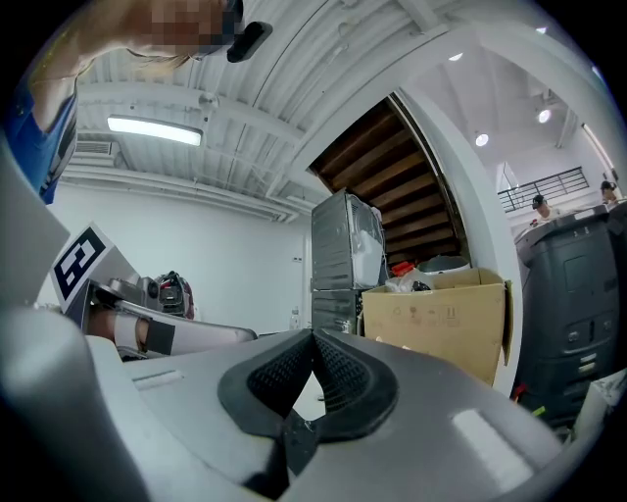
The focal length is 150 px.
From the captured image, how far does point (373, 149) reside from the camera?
1468 mm

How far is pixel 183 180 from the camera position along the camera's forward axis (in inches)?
66.56

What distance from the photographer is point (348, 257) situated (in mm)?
1090

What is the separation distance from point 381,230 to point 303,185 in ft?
4.483

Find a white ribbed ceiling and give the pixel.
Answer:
[322, 59]

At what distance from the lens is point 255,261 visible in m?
2.597

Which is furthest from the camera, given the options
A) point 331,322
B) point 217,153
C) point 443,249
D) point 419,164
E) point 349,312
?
point 443,249

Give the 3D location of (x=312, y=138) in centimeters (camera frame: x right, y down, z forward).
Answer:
(-1.5, -124.7, 136.4)

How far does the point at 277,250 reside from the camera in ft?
9.487

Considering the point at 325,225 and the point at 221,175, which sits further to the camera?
the point at 221,175

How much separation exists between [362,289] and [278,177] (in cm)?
176.9

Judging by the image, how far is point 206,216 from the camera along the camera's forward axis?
220.2 centimetres

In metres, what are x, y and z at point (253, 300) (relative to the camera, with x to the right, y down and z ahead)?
(-1.060, 0.818, 2.443)

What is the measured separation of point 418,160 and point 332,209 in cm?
116.1

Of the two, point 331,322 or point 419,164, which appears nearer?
point 331,322

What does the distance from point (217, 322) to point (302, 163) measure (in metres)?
2.662

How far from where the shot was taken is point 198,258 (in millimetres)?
2039

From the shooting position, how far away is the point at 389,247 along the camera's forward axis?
7.825 ft
